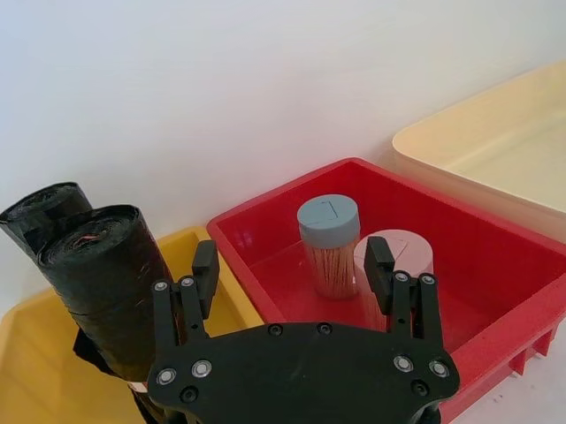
> Which is at less depth: pixel <202, 146> or pixel <134, 236>?
Pixel <134, 236>
> So how far away from us is the garbage bag at <102, 283> in this picture?
15.6cm
> what depth is pixel <233, 250> at
30.2cm
> If I'm looking through this camera, how far away is pixel <189, 390>?
9.8cm
> Report the depth value at pixel <208, 217>.
36.2cm
> Does pixel <504, 401> sit beyond the 50cm mark from the camera? Return a boolean.
False
